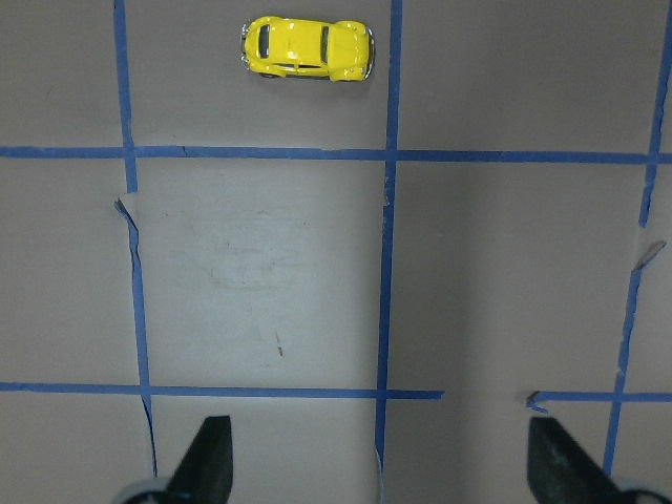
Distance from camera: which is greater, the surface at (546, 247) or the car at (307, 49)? I think the surface at (546, 247).
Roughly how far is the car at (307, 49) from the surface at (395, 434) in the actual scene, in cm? I'd say 38.2 centimeters.
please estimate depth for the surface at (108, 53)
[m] Looks like 0.432 meters.
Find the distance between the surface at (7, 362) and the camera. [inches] Depth: 19.5 inches.
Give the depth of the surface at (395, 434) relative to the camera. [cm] Roughly 50.9 centimeters from the viewpoint.
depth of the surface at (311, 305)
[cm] That's 48.1 centimeters.
